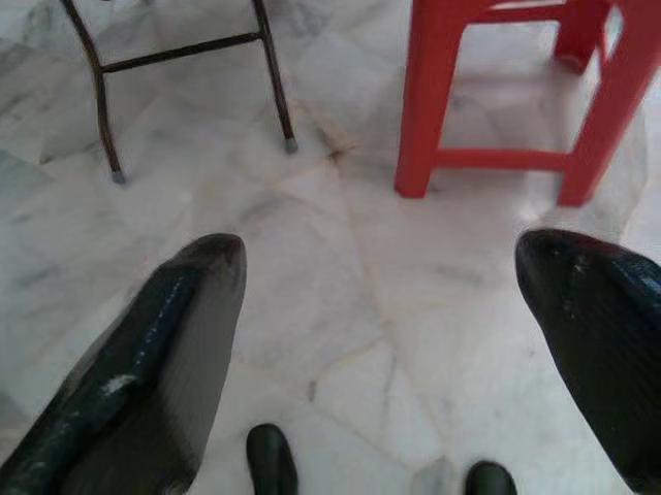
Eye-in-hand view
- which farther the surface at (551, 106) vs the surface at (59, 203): the surface at (59, 203)
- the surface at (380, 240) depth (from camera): 807 mm
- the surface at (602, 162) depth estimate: 647 mm
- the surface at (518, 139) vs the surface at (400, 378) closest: the surface at (400, 378)
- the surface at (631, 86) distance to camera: 511 mm
